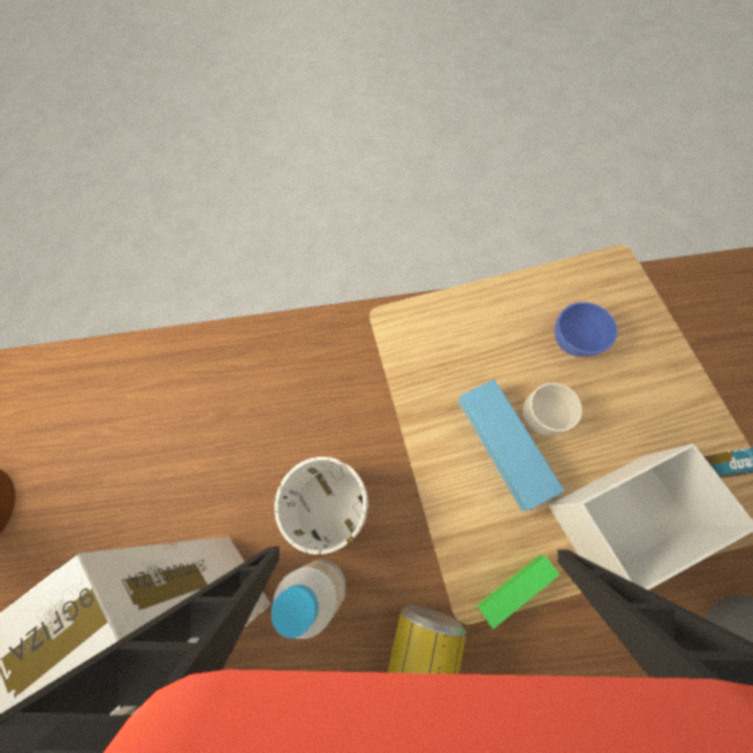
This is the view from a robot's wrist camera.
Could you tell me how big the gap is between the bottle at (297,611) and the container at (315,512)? About 1.0 centimeters.
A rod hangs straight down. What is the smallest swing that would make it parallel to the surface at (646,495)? About 90 deg.
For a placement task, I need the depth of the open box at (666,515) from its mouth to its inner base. About 6.5 centimeters.
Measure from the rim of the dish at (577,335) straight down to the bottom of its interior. About 2.0 centimeters.
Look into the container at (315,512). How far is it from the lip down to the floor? About 5.5 centimeters.
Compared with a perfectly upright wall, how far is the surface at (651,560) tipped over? About 0 deg.
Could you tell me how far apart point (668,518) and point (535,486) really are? About 12.6 centimeters.
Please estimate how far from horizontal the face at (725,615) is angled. About 86 deg.
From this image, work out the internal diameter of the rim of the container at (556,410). About 4.5 centimeters.
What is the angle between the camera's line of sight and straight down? About 20 deg.
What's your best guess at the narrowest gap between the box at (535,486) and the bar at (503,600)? About 3.9 centimeters.
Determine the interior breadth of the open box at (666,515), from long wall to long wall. About 6.6 centimeters.
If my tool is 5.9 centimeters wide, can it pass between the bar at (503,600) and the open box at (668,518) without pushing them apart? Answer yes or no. No.
